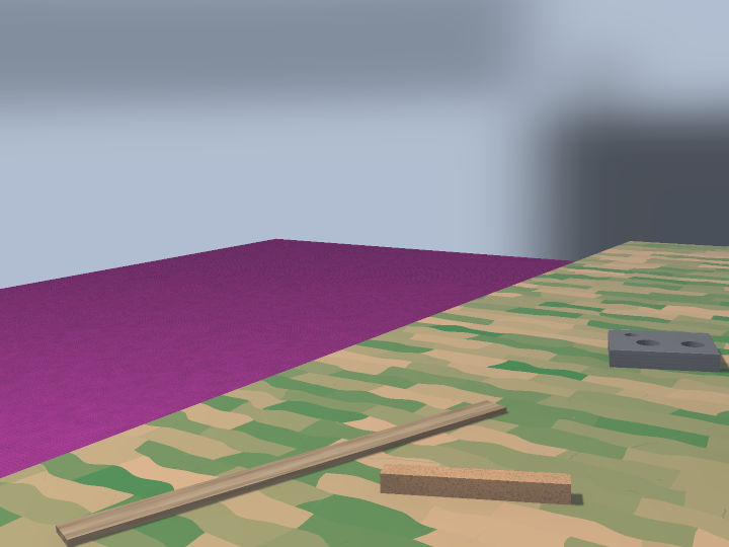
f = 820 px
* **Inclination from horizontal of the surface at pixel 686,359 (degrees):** 90
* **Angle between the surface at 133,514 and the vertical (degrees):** 89
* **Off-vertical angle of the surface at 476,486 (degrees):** 0
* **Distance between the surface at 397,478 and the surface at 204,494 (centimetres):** 10
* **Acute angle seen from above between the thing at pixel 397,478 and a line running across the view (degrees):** 11
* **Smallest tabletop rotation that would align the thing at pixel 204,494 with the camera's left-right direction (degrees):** 36
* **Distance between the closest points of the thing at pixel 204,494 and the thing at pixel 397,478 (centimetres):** 4
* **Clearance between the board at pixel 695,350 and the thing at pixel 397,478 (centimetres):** 23
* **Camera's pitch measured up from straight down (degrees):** 80
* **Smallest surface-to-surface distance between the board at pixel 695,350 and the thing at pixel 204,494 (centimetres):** 13
